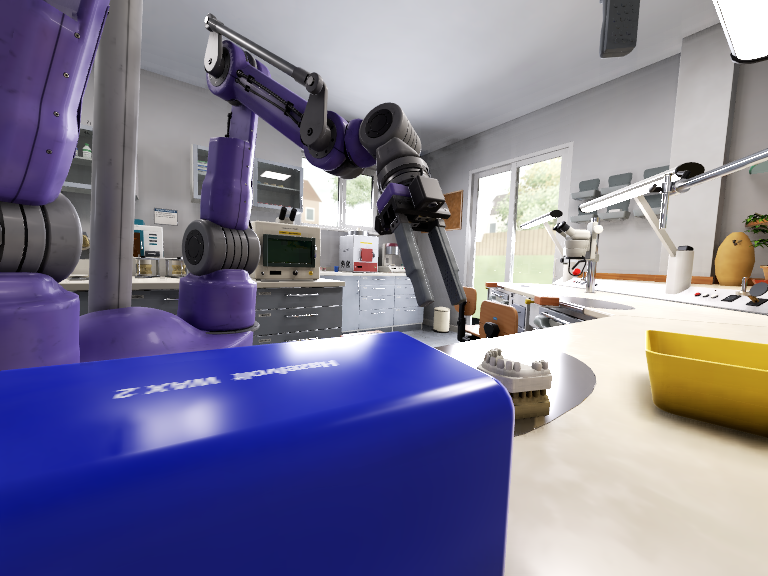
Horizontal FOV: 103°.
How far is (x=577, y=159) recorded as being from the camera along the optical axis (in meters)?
3.355

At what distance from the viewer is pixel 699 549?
163 millimetres

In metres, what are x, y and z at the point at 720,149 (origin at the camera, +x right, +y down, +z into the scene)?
(2.590, -1.066, 2.349)

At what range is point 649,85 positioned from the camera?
2.847 m

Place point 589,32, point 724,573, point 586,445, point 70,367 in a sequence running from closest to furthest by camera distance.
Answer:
1. point 70,367
2. point 724,573
3. point 586,445
4. point 589,32

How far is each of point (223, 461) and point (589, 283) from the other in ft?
8.103

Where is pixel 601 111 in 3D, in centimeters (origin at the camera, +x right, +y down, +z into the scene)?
(225.4, -182.9, 316.3)

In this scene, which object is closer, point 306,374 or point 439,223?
point 306,374

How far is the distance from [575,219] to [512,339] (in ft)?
10.688

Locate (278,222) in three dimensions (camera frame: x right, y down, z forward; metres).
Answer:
(-0.680, -0.422, 1.967)

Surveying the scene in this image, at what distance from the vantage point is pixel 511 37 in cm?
256.4

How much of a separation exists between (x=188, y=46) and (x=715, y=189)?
15.181ft

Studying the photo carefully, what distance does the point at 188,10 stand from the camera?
239.4cm

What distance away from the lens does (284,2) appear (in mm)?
2291

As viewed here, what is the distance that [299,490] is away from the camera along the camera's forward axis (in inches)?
3.07

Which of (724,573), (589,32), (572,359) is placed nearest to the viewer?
(724,573)

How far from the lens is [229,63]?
55.7cm

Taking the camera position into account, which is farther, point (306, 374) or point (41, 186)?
point (41, 186)

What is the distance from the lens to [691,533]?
0.173 meters

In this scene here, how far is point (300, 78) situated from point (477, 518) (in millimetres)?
506

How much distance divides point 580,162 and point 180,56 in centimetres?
421.5

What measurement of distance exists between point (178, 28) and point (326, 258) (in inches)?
108.64

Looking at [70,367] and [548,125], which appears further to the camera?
[548,125]
